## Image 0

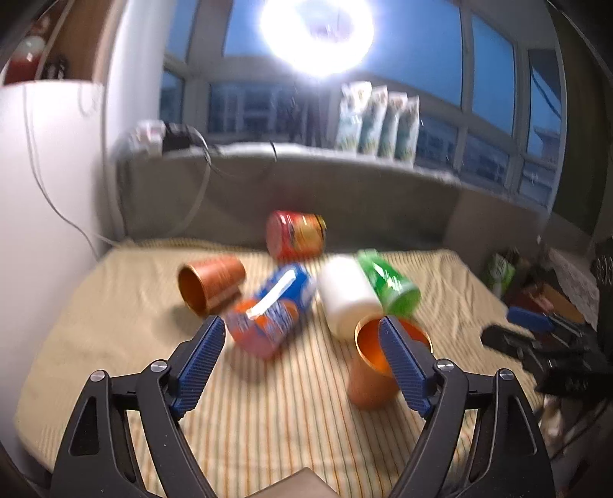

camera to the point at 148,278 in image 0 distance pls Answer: 34 centimetres.
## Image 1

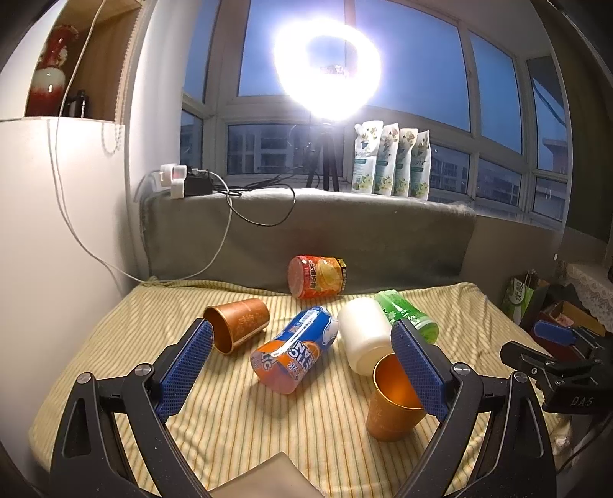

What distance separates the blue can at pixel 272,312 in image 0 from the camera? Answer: 24 centimetres.
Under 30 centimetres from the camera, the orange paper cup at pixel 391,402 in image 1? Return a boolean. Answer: True
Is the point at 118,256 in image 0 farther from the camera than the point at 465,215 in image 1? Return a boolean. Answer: False
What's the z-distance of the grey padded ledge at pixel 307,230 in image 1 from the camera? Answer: 48 centimetres.
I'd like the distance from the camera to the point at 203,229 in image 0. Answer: 46 centimetres.
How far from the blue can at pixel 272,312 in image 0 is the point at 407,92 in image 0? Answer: 141 centimetres.
